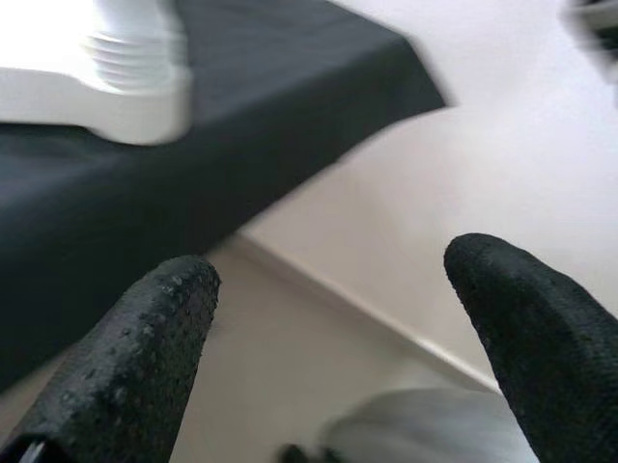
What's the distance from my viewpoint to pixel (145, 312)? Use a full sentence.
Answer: Along the camera's viewing axis, pixel (145, 312) is 2.7 inches out.
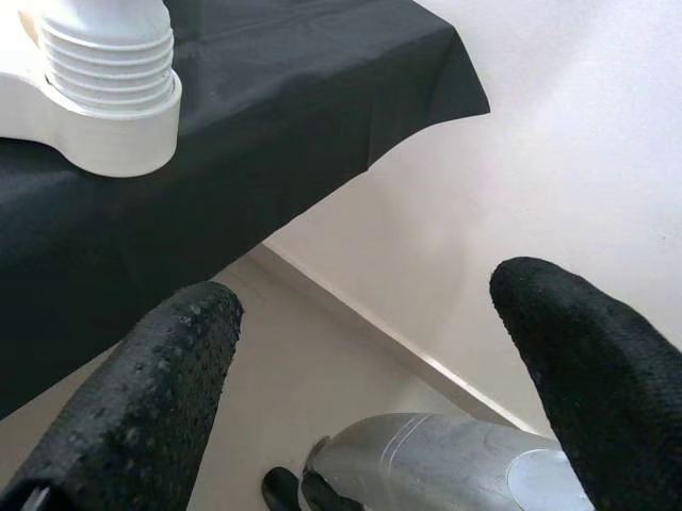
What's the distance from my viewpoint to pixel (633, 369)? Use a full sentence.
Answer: Along the camera's viewing axis, pixel (633, 369) is 2.5 inches out.
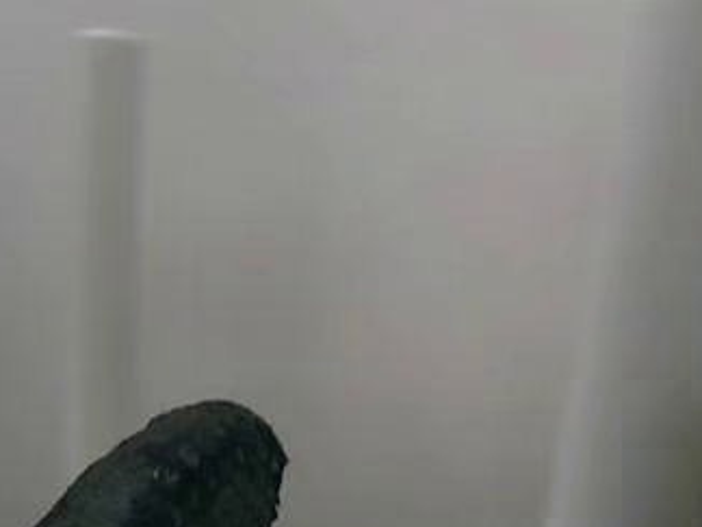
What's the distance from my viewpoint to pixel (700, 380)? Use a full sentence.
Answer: Along the camera's viewing axis, pixel (700, 380) is 3.4 inches out.
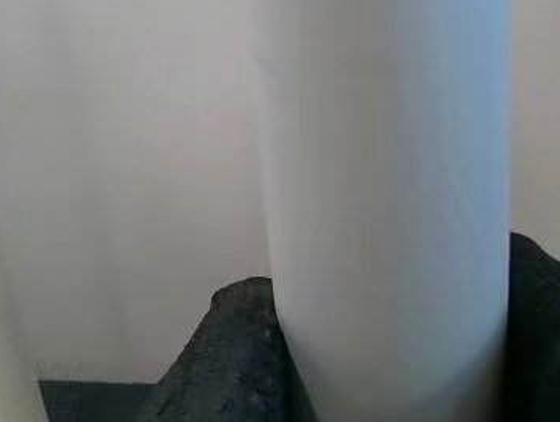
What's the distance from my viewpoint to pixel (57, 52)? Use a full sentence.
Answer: Along the camera's viewing axis, pixel (57, 52) is 22.3 inches out.
